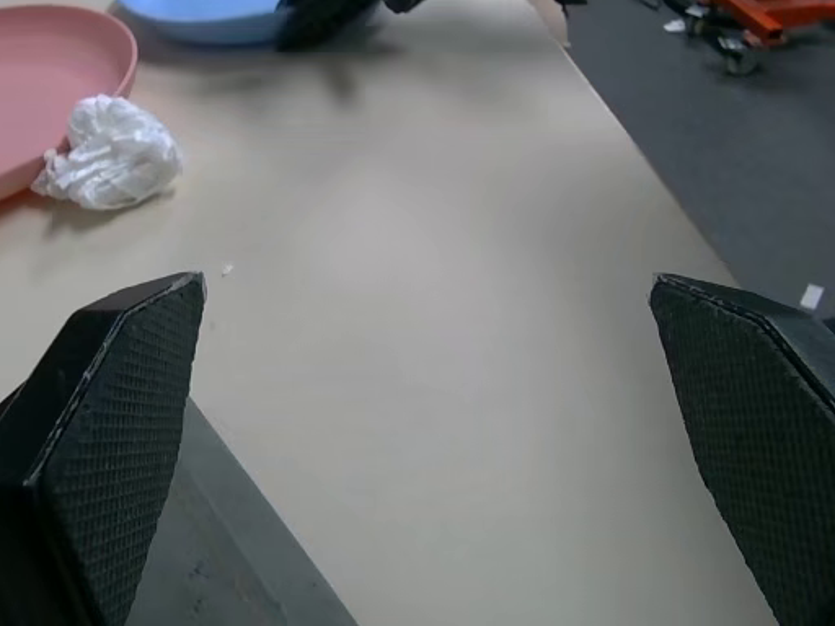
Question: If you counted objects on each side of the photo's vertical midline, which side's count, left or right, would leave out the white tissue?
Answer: right

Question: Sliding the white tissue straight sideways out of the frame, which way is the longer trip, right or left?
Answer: right

